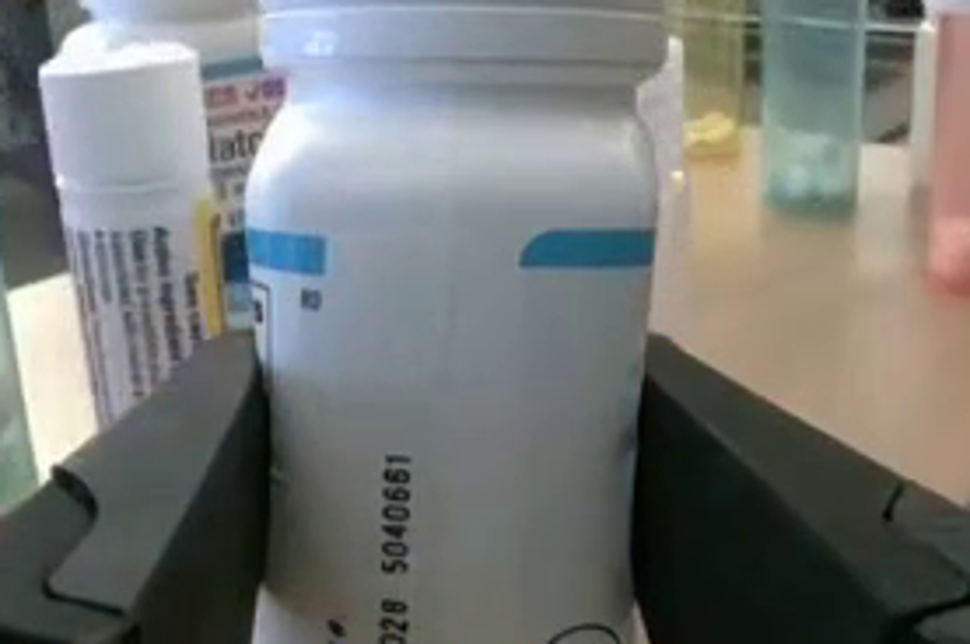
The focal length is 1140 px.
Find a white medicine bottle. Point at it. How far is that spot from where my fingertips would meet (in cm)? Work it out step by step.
Where the fingertips would meet: pixel (459, 394), depth ≈ 11.0 cm
White medicine bottle: pixel (449, 309), depth ≈ 8.7 cm
Ahead = object depth − fingertip depth = 8.7 − 11.0 = -2.3 cm
Right of the fingertips ≈ -0.3 cm
Down from the fingertips ≈ -1.0 cm
Total distance = √(ahead² + right² + down²) = √((-2.3)² + (-0.3)² + (-1.0)²) = 2.5 cm
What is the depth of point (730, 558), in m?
0.077
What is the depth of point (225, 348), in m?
0.100
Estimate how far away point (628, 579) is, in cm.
9.5
